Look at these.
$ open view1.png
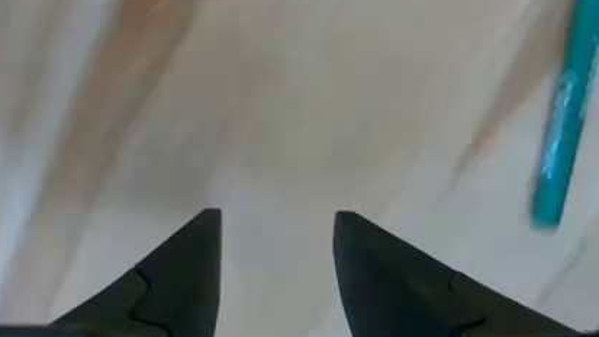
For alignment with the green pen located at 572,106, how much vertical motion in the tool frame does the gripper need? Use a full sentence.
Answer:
The up/down offset of the green pen located at 572,106 from the tool axis, in the gripper frame, is 2 centimeters up.
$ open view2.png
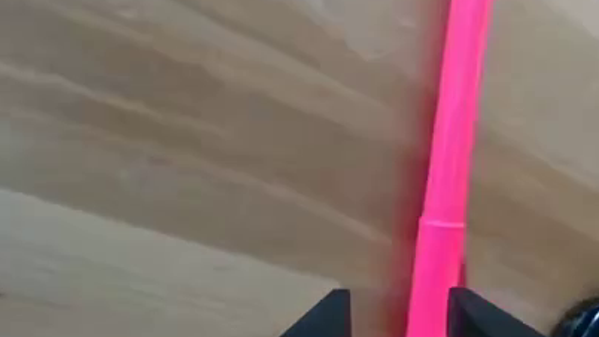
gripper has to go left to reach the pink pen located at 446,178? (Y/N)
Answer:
N
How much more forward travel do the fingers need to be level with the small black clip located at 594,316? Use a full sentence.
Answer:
Depth-wise, along the approach, the small black clip located at 594,316 lies in front of the fingers by 5 centimeters.
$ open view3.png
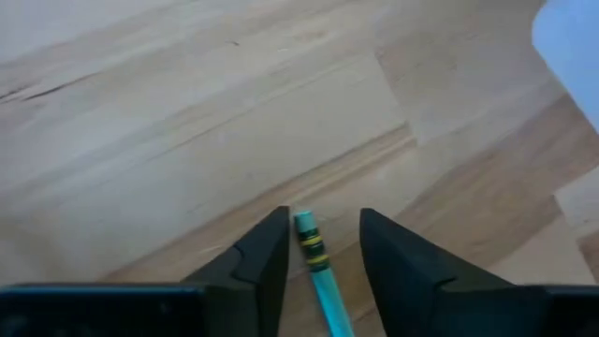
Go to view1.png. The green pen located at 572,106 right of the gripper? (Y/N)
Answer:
Y
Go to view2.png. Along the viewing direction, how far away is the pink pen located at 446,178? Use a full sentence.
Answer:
The z-distance from the camera to the pink pen located at 446,178 is 13 centimeters.
